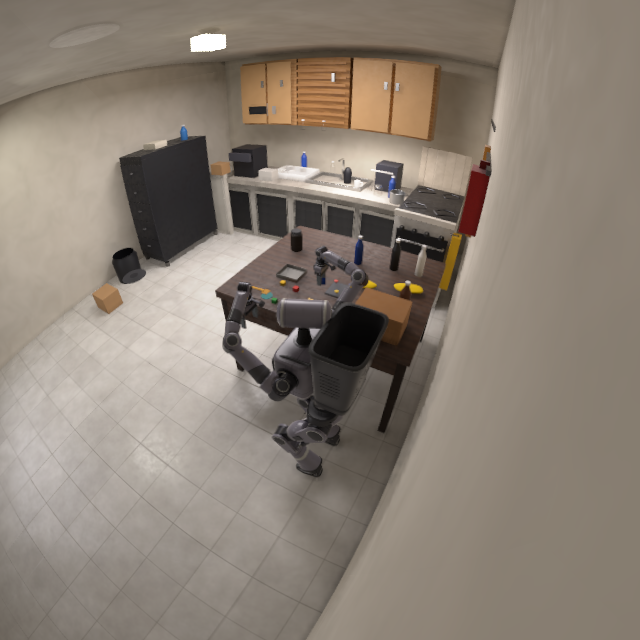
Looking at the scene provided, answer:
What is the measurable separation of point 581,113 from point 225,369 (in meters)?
2.939

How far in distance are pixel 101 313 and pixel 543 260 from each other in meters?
4.293

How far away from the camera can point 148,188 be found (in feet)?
11.173

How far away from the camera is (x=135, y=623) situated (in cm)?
115.7

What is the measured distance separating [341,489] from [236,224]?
13.561 feet

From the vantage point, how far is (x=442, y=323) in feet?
10.989

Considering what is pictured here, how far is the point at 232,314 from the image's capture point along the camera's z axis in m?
1.458

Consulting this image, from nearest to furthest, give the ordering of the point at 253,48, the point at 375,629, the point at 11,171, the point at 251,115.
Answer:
the point at 375,629
the point at 11,171
the point at 253,48
the point at 251,115

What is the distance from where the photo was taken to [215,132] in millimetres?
4741

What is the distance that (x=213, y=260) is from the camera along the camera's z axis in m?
4.280

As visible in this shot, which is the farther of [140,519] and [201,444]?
[201,444]

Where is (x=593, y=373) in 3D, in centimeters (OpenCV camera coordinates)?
(12.7, 2.5, 11.2)

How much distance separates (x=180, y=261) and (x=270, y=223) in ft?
4.611

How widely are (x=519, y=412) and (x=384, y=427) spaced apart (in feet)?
7.453

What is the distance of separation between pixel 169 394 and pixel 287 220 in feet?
9.247

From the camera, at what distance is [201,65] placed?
379.3 centimetres

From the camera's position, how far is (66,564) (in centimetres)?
133.2

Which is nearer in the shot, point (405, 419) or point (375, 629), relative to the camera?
point (375, 629)

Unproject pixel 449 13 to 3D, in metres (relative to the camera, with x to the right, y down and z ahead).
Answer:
(0.743, -1.759, 1.167)

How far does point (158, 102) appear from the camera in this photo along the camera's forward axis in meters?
3.507

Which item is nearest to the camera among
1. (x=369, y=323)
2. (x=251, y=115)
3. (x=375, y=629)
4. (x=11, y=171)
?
(x=375, y=629)

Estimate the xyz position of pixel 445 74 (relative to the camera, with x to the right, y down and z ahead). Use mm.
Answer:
(1586, -3102, 3079)

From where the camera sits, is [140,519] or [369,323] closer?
[369,323]
